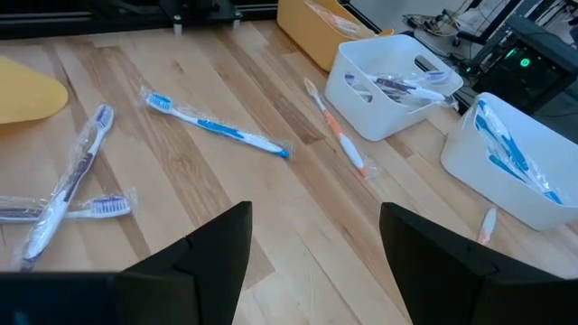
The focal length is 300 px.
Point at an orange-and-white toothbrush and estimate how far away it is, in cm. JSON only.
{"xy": [348, 145], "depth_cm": 40.9}
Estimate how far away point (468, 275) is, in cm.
6.1
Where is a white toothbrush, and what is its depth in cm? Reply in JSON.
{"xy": [51, 217], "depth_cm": 23.9}
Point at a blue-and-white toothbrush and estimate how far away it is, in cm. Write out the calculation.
Pixel: (159, 102)
Edges: (146, 97), (289, 152)
Apparent size = sqrt((289 - 146)**2 + (152 - 97)**2) = 153 px
Physical size ~ 18.2 cm
Depth = focal length * physical size / apparent size = 300 * 18.2 / 153 = 35.7 cm
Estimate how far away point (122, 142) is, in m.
0.317
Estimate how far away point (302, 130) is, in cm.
41.1
